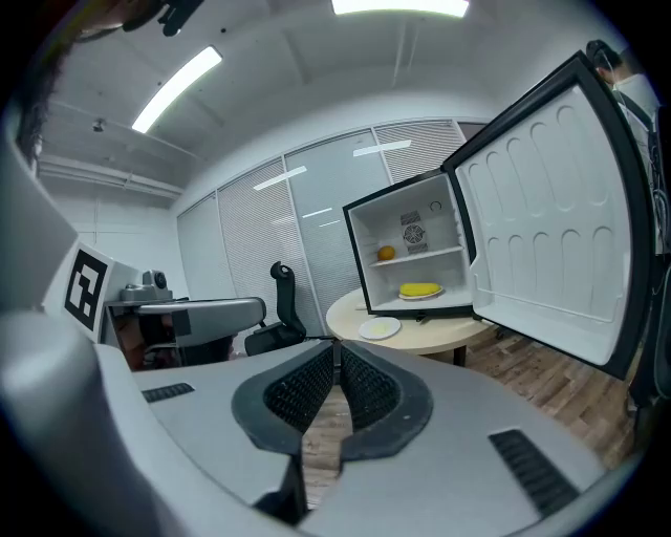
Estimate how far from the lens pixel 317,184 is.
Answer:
About 160.9 cm.
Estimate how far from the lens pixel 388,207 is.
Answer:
About 62.9 cm.
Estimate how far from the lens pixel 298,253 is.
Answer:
About 169.8 cm.
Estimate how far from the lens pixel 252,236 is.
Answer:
About 177.8 cm.
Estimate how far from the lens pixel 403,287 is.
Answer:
About 62.0 cm.
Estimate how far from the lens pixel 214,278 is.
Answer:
About 192.9 cm.
